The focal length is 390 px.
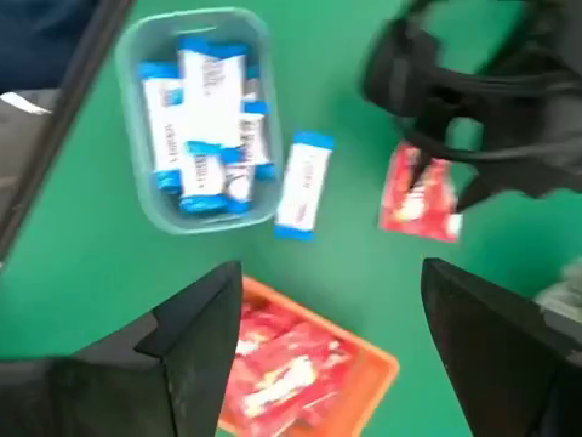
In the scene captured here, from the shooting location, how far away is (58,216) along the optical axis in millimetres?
338

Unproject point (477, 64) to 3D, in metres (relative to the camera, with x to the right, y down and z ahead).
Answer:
(0.168, -0.138, 0.354)

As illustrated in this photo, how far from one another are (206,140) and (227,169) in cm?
2.9

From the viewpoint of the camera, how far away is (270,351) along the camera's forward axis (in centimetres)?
31.5

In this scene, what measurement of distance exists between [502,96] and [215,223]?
8.24 inches

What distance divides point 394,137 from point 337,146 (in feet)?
0.17

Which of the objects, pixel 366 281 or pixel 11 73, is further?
pixel 11 73

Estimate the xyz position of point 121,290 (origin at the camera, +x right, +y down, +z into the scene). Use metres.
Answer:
(-0.150, 0.064, 0.348)

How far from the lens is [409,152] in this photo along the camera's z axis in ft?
1.16

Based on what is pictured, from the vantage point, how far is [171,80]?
0.998ft

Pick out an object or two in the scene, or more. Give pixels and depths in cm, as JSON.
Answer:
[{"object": "teal tray", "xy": [197, 115], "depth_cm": 30.6}]

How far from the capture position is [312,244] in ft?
1.18

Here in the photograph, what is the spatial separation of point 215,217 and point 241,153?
5.6cm

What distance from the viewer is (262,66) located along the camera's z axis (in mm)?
308

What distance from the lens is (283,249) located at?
356 millimetres

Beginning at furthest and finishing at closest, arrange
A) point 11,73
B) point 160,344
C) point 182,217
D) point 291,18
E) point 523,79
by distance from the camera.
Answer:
point 11,73 → point 291,18 → point 182,217 → point 523,79 → point 160,344

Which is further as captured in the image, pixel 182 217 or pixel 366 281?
pixel 366 281

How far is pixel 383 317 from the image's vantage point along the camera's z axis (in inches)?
14.57
